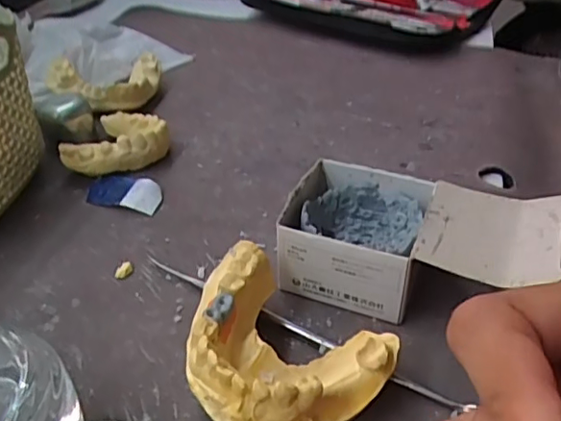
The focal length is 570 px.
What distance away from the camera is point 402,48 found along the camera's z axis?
436 mm

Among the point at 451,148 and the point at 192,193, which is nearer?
the point at 192,193

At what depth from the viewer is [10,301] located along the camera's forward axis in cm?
23.8

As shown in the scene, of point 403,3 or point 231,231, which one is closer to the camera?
point 231,231

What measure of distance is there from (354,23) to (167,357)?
1.101 ft

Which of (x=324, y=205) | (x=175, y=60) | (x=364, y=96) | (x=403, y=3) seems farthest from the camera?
(x=403, y=3)

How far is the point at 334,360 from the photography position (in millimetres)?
198

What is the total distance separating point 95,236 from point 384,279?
14.1cm

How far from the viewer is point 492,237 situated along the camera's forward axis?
21.6 cm

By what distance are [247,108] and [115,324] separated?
18.5 cm

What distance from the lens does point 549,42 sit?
780 mm

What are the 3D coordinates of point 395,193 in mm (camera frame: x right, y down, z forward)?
(51, -7, 251)

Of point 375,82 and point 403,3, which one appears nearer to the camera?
point 375,82

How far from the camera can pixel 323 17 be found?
18.42 inches

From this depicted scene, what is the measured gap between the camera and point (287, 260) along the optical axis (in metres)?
0.230

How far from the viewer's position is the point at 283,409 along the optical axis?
0.552ft

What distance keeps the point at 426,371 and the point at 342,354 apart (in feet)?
0.112

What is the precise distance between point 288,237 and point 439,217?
2.38 inches

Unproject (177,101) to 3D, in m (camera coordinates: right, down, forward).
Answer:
(-0.070, -0.073, 0.381)

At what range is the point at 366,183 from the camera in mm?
257

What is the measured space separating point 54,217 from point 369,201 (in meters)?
0.156

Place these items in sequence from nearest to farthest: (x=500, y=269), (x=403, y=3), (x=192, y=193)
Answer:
(x=500, y=269)
(x=192, y=193)
(x=403, y=3)

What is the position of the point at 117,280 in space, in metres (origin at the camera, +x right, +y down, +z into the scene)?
(-0.071, 0.031, 0.248)
